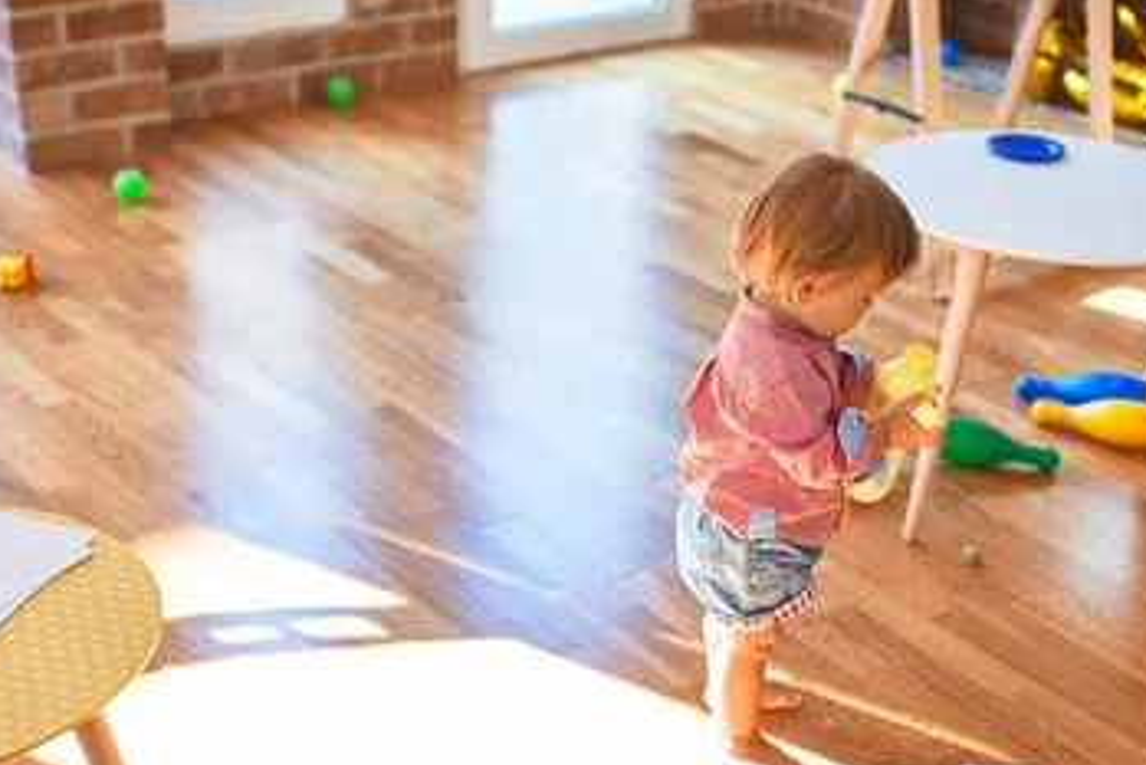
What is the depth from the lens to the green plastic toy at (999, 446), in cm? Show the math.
Opposite edges: (942, 437), (1057, 468)
Physical span across the line of sight ≈ 18.3 cm
Apparent span = √((1057 − 942)² + (468 − 437)²) = 119 px
Focal length ≈ 1810 px
Depth = focal length × physical span / apparent span = 1810 × 18.3 / 119 = 278.3 cm
